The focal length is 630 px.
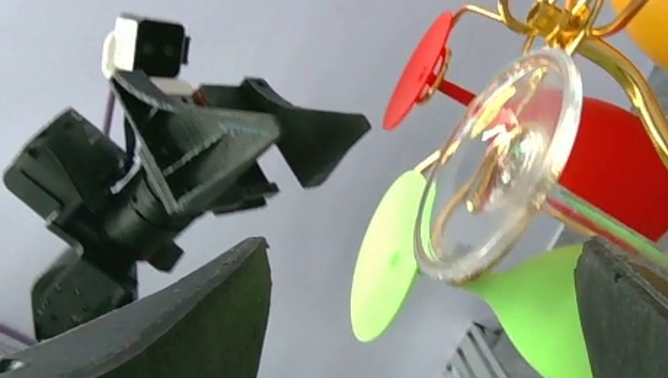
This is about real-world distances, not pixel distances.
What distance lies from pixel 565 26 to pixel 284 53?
1.990 ft

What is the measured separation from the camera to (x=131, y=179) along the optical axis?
47.8cm

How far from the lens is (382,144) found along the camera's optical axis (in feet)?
2.76

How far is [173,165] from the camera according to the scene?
402mm

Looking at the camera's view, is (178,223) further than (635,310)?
Yes

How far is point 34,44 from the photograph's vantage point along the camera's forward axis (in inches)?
31.08

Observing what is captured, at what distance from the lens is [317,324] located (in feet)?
2.94

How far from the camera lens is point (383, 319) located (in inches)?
9.81

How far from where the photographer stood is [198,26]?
0.79 metres

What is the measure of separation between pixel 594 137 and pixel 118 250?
13.87 inches

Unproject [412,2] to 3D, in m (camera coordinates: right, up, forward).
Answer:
(0.103, 0.240, 0.798)

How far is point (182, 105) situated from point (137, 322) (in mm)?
313

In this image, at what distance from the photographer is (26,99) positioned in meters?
0.80

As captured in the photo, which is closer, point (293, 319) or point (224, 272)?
point (224, 272)

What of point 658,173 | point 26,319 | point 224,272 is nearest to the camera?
point 224,272

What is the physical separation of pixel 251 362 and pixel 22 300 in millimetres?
821

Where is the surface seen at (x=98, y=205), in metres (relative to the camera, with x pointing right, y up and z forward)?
(-0.167, -0.012, 0.484)

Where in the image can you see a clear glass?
(499, 169)
